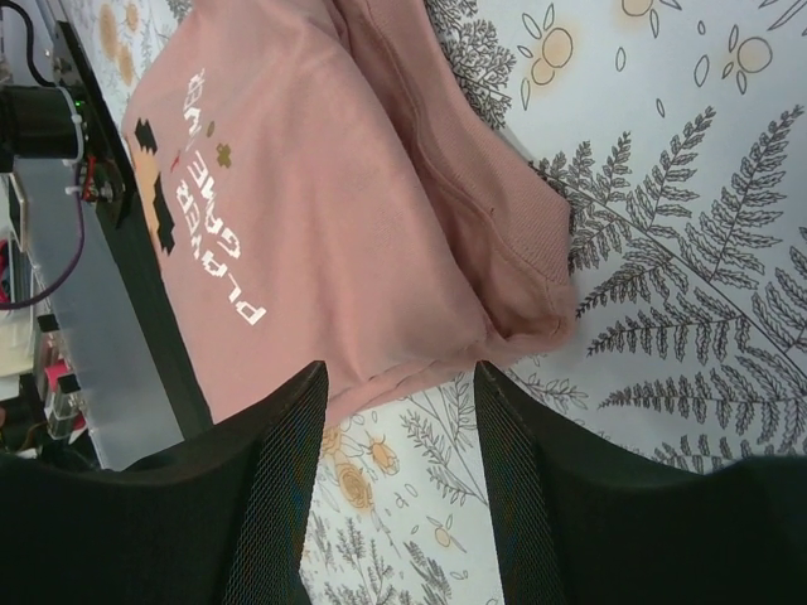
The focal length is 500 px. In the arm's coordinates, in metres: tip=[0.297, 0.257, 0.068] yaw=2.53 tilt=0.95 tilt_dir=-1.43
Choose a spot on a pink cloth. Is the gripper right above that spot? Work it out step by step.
Pink cloth: at (346, 221)
Spot straight below the gripper: (440, 356)
Offset right in the picture ≈ -0.045 m
Offset up in the picture ≈ 0.042 m
Picture right, in the arm's axes = (cos(yaw), sin(yaw)) = (cos(2.53), sin(2.53)) = (-0.819, 0.574)
Picture up, in the arm's axes = (-sin(yaw), cos(yaw)) = (-0.574, -0.819)
Move = offset right * picture right + offset up * picture up = -0.045 * (-0.819, 0.574) + 0.042 * (-0.574, -0.819) = (0.013, -0.060) m
Target = tip + move = (0.297, 0.257) + (0.013, -0.060) = (0.310, 0.197) m
Length of the move = sqrt(0.013^2 + (-0.060)^2) = 0.061 m
Lined up (within 0.02 m)? 0.061 >= 0.02, so no
